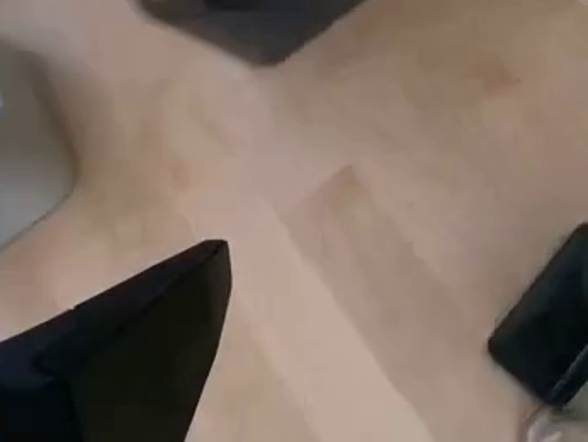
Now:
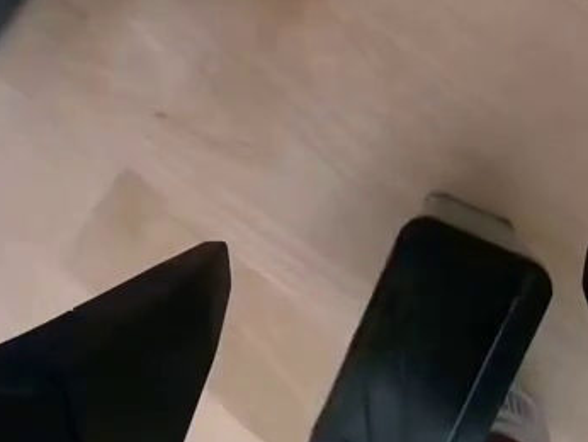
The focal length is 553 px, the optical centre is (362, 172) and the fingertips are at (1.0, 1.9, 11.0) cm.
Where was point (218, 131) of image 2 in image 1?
[419, 155]
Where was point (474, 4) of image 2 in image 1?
out of view
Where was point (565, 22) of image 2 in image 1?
out of view
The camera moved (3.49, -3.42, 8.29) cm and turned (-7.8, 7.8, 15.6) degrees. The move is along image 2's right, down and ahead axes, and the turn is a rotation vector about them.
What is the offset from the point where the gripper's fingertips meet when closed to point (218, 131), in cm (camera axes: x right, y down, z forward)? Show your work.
Same point in image 1: (419, 155)
Lens distortion: small
With the camera's turn undone = (419, 155) rotated by (7.8, -7.8, -15.6) degrees = (328, 75)
Parallax in x = 328 - 218 = 110 px
Pixels from centre = 328 - 362 = -34 px
Depth = (focal length × move right - pixels from centre × move ahead) / parallax = (553 × 3.49 - (-34) × 8.29) / 110 = (1929.97 - (-281.86)) / 110 = 2211.83 / 110 = 20.1 cm
Right of the camera = (x - centre x) × depth / focal length = (218 - 362) × 20.1 / 553 = -5.2 cm
Down from the camera = (y - centre y) × depth / focal length = (131 - 172) × 20.1 / 553 = -1.5 cm
Offset = (right, down, depth) - fingertips = (-5.2, -1.5, 20.1) - (1.0, 1.9, 11.0) = (-6.2, -3.4, 9.1) cm
Between the fingers? no
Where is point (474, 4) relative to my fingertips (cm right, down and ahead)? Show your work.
Same point in image 1: out of view, so can't triangulate
Depth ≈ 18.2 cm
Right of the camera = (x - centre x) × depth / focal length = (474 - 362) × 18.2 / 553 = 3.7 cm
Down from the camera = (y - centre y) × depth / focal length = (4 - 172) × 18.2 / 553 = -5.5 cm
Offset = (right, down, depth) - fingertips = (3.7, -5.5, 18.2) - (1.0, 1.9, 11.0) = (2.7, -7.4, 7.2) cm
Between the fingers? no
